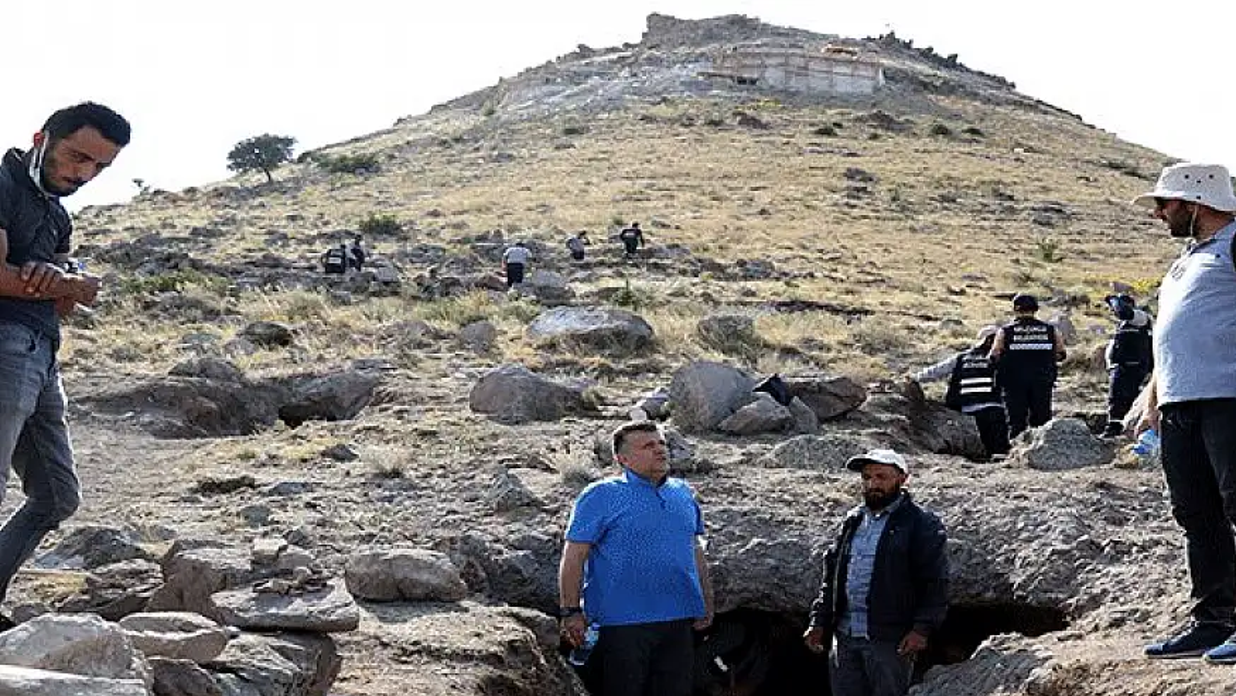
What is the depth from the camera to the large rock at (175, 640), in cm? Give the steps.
Opposite edges: (118, 624), (231, 637)
Physical span across the line of sight ≈ 30.1 cm
Span in pixels = sqrt((231 - 118)^2 + (637 - 624)^2) = 114 px
Focal length ≈ 1570 px
Distance = focal length * physical span / span in pixels = 1570 * 30.1 / 114 = 414.5 cm
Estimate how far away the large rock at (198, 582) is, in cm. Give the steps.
Opposite edges: (161, 571), (251, 571)
Physical span across the line of sight ≈ 30.8 cm
Span in pixels = 251 - 161 = 90 px
Distance = focal length * physical span / span in pixels = 1570 * 30.8 / 90 = 537.3 cm
